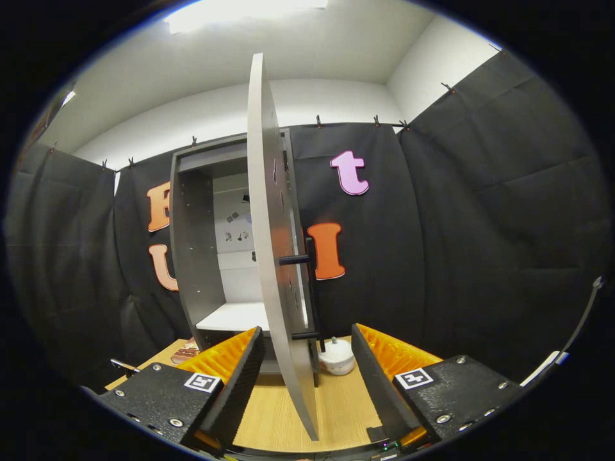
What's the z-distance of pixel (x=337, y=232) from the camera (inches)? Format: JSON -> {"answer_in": 42.1}
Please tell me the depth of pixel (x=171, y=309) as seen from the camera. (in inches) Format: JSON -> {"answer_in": 40.1}
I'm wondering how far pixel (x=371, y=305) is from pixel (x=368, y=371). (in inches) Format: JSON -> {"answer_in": 42.1}
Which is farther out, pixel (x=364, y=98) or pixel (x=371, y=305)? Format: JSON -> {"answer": "pixel (x=364, y=98)"}
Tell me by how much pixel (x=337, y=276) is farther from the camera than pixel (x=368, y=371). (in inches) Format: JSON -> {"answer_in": 37.9}
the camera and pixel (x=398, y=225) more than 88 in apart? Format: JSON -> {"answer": false}
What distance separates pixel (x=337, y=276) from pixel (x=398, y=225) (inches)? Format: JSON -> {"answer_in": 18.5}
